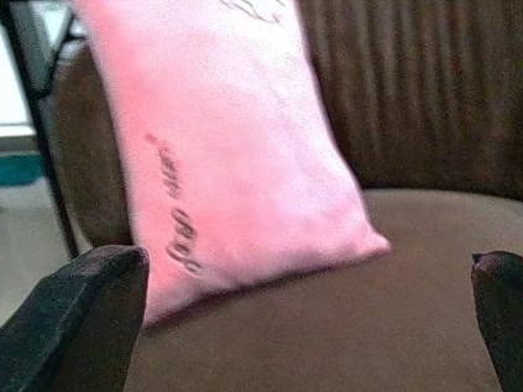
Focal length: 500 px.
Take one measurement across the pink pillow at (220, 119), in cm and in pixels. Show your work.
Actual span ≈ 22.1 cm
Edge pixels: (119, 145), (318, 95)
Apparent span = √((318 − 119)² + (145 − 95)²) = 205 px
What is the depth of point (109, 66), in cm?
51.8
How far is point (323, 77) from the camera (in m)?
0.722
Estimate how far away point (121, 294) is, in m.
0.085
